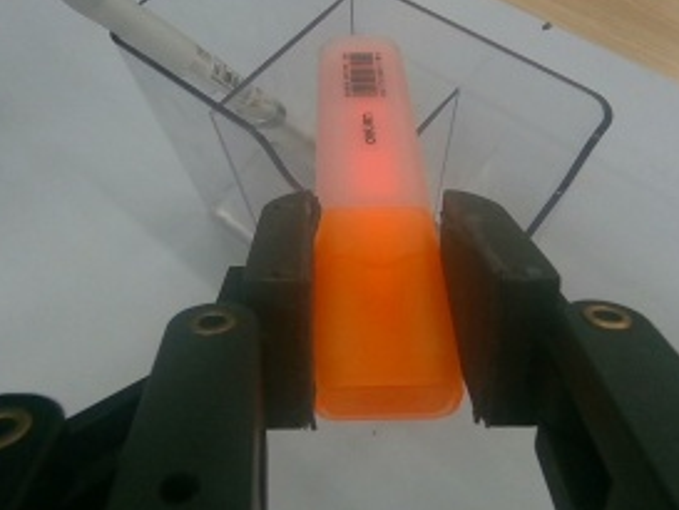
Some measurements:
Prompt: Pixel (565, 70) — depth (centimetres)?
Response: Around 27.0 cm

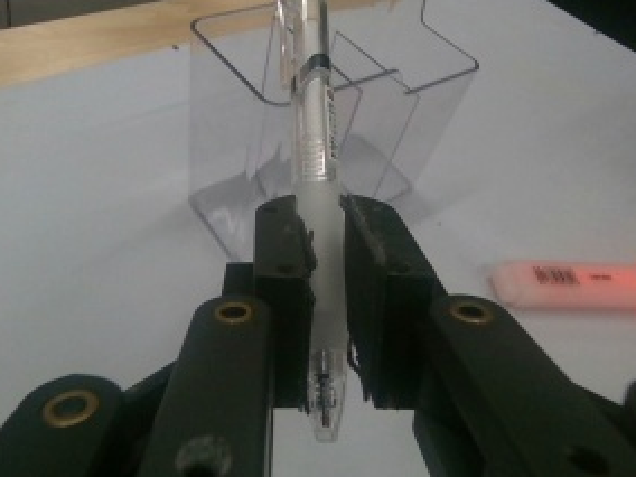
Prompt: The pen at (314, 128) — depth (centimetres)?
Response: Around 12.0 cm

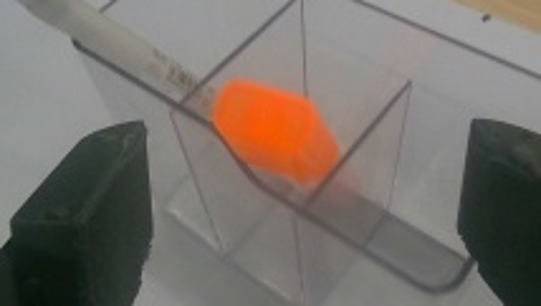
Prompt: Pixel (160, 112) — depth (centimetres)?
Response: Around 15.4 cm

